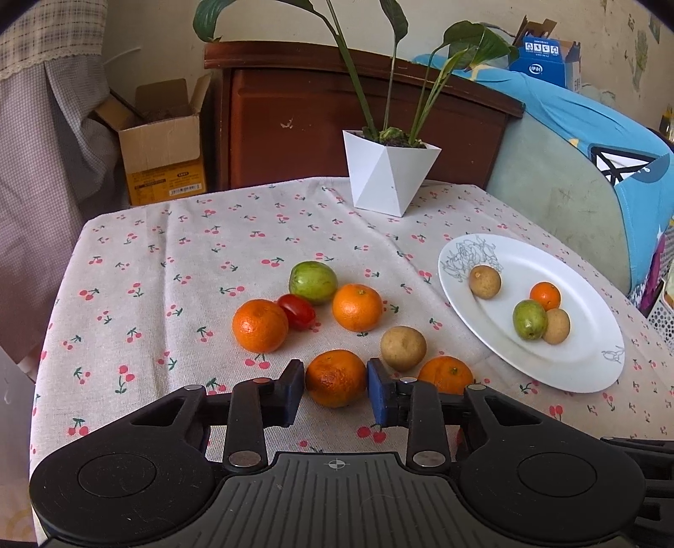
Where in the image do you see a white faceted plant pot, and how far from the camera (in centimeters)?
(390, 177), 31.4 centimeters

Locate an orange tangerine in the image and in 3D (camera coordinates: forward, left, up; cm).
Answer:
[336,377], at (14.5, 0.1, -4.1)

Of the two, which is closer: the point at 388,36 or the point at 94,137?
the point at 94,137

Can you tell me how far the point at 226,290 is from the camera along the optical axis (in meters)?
0.216

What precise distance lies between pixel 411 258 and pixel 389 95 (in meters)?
0.195

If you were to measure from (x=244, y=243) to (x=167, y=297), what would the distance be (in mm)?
88

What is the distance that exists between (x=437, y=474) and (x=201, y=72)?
778 millimetres

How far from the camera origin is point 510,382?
0.184 meters

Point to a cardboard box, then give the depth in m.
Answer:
[162, 160], 0.382 m

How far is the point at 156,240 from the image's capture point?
0.247 m

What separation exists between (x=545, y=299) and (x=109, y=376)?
0.323 m

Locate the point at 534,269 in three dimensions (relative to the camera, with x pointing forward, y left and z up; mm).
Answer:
(295, -213, 24)

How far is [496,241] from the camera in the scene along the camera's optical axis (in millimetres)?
310

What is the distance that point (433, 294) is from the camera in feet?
0.800

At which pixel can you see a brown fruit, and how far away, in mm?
(403,348), 173 mm

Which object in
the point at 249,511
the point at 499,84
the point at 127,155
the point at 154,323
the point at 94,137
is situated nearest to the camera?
the point at 249,511

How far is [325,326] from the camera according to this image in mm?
203

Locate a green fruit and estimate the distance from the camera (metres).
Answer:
(313, 282), 0.203 metres

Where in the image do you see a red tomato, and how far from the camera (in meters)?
(297, 311), 0.193 meters

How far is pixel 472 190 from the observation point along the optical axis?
47.1 cm

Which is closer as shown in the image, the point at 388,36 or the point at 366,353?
the point at 366,353

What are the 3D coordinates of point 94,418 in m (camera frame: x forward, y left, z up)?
(0.120, 0.130, -0.068)

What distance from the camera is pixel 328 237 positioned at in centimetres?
29.4
